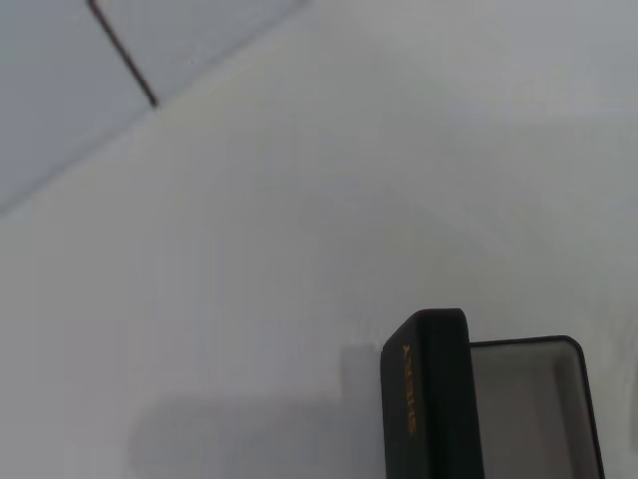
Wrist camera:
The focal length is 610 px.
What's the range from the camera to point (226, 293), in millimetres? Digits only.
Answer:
590
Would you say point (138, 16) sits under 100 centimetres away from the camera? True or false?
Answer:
True
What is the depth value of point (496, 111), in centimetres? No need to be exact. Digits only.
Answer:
65
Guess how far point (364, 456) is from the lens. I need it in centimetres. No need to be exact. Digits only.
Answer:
53
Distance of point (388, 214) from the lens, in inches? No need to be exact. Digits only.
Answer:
24
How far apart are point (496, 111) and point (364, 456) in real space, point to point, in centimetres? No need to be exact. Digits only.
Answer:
38
